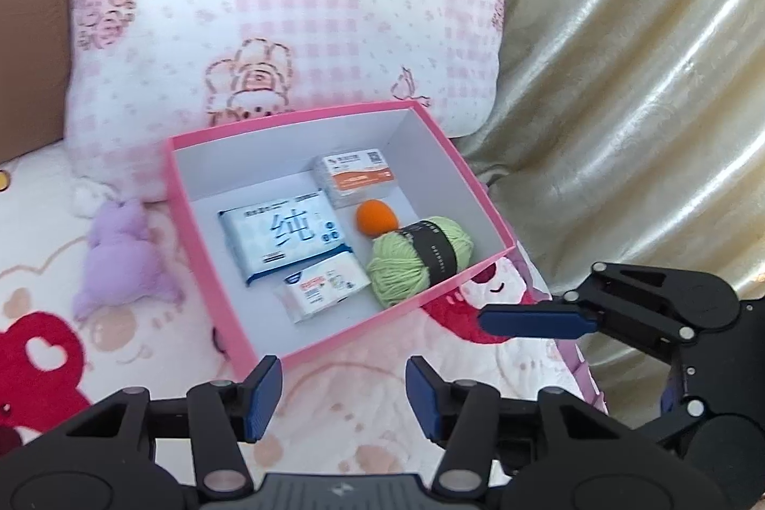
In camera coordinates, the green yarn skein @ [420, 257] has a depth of 39 centimeters.
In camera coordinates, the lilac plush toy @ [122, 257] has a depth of 32 centimeters.
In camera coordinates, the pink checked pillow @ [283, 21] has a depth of 36 centimeters.
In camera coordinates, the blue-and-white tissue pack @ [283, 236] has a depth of 40 centimeters.
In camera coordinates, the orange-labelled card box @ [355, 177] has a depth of 45 centimeters.
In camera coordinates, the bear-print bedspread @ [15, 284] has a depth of 30 centimeters.
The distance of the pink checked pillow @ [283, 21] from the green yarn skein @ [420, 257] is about 28 centimeters.
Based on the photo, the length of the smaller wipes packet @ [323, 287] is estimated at 9 centimeters.
